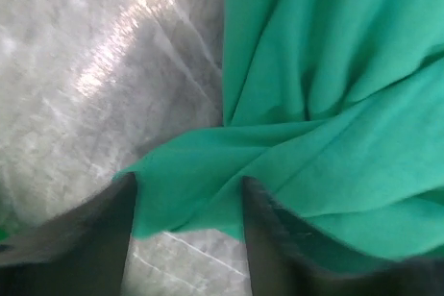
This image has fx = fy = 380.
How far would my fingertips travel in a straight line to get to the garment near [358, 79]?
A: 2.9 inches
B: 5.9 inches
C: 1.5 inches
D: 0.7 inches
A
